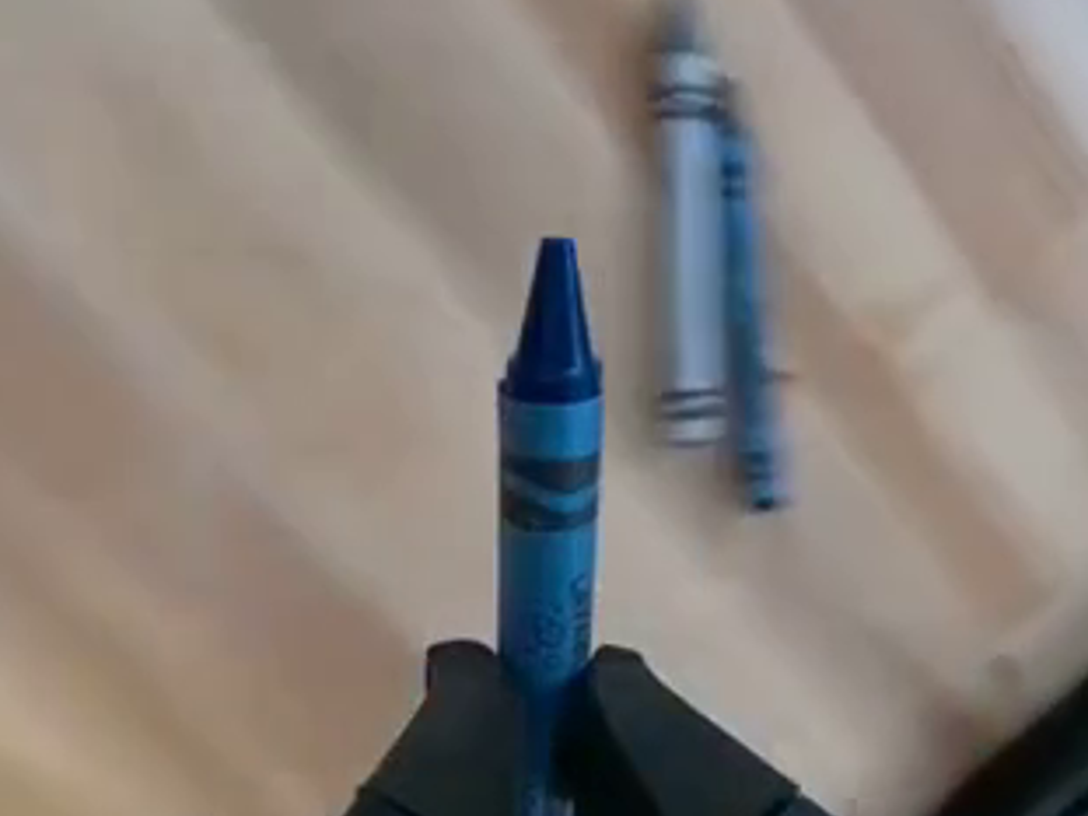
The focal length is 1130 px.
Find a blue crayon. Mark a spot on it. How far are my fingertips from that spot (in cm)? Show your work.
Where the fingertips would meet: at (570, 699), depth ≈ 10.9 cm
Blue crayon: at (760, 450), depth ≈ 24.7 cm
Forward = object depth − fingertip depth = 24.7 − 10.9 = 13.8 cm
Right of the fingertips ≈ 5.5 cm
Down from the fingertips ≈ -3.1 cm
Total distance = √(forward² + right² + down²) = √(13.8² + 5.5² + (-3.1)²) = 15.2 cm
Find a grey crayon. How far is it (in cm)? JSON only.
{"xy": [690, 82], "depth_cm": 21.9}
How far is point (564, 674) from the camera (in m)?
0.094
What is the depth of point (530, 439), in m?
0.088
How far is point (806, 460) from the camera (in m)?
0.256
